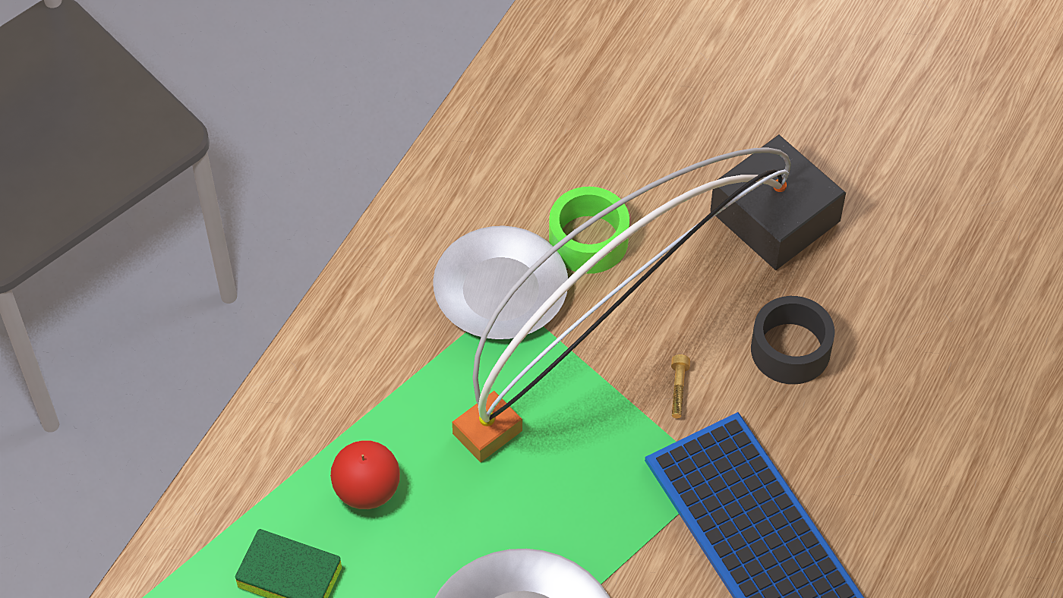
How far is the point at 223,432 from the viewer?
2.773m

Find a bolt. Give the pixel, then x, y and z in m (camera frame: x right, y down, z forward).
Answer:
(680,369), at (0.182, 0.086, 2.799)

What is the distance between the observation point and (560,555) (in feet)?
8.732

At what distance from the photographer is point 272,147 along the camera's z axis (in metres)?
4.159

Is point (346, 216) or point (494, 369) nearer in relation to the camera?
point (494, 369)

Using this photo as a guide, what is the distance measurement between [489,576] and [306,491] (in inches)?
9.80

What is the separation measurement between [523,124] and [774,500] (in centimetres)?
63.9

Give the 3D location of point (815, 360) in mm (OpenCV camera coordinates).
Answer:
(343, 74, 2769)

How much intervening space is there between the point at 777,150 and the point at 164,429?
4.704ft

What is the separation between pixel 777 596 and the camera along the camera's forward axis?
8.639 feet

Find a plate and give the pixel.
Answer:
[491,275]

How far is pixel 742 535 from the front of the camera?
2.677m

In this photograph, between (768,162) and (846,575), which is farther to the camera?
(768,162)

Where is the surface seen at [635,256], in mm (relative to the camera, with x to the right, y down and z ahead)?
(132, -54, 2908)

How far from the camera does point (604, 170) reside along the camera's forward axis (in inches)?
117.34

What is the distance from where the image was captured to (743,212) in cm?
286.8

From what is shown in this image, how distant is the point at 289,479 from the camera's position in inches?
107.71

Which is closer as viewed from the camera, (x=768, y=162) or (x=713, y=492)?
(x=713, y=492)

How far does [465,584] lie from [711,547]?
0.290 metres
